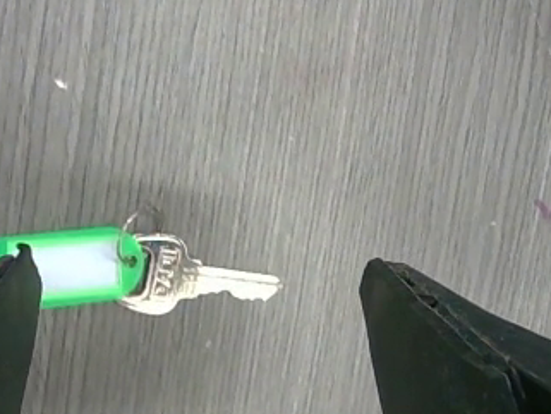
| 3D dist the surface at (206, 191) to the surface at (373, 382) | 9.0 centimetres |
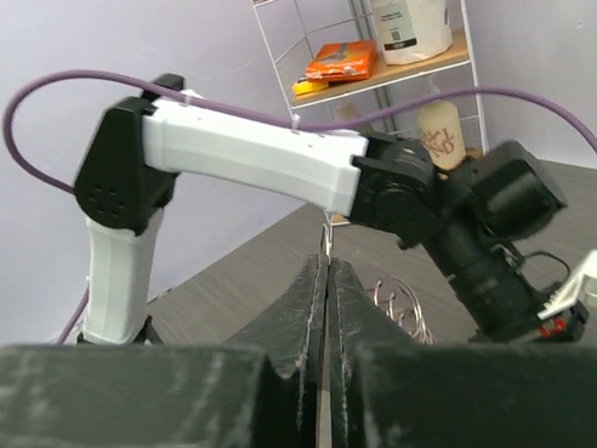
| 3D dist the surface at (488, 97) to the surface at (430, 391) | 96.7 centimetres |
